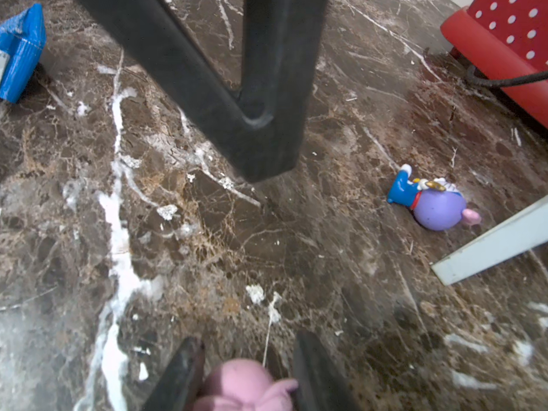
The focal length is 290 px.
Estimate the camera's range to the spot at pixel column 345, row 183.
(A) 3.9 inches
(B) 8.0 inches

B

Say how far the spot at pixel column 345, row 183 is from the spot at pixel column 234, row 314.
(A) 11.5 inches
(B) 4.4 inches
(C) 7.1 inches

B

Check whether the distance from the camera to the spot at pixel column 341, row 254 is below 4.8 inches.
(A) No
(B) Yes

A

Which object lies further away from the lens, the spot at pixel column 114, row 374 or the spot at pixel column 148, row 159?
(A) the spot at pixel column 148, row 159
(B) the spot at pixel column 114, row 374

A

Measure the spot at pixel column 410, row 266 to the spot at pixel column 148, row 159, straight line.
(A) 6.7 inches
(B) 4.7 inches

A

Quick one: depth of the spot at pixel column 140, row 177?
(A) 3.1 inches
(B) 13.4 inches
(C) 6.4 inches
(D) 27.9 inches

C

